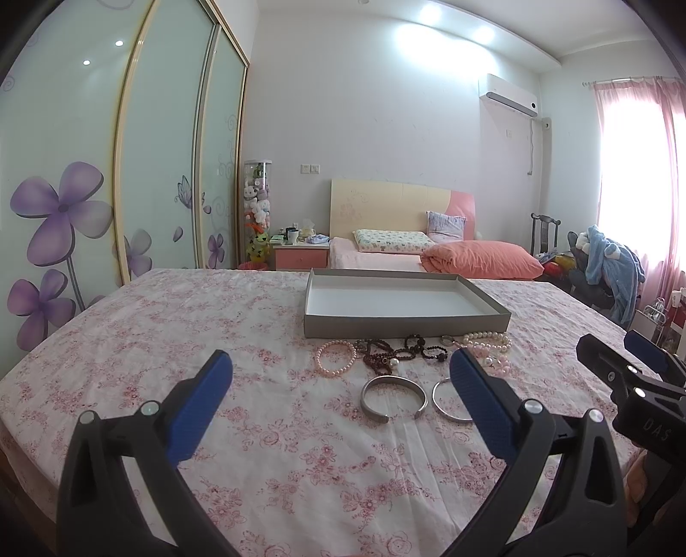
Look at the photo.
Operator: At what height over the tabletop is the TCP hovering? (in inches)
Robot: 4.5
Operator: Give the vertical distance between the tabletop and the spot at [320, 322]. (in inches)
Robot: 1.0
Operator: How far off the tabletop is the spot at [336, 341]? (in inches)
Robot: 0.0
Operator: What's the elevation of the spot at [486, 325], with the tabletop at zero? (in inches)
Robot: 0.7
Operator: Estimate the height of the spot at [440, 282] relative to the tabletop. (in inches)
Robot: 0.7
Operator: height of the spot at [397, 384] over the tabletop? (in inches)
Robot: 0.0
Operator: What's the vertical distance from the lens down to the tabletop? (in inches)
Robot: 7.4
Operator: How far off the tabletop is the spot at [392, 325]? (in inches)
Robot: 0.9
